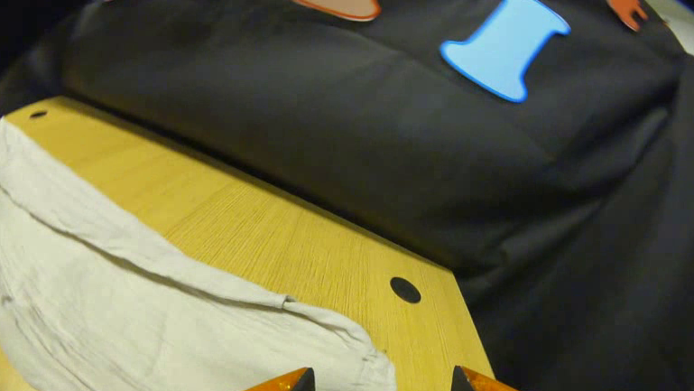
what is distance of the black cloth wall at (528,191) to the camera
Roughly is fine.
Roughly 47 cm
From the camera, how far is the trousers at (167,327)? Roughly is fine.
Roughly 17 cm
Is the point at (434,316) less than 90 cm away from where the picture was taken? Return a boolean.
True
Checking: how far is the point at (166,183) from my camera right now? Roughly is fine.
Roughly 34 cm
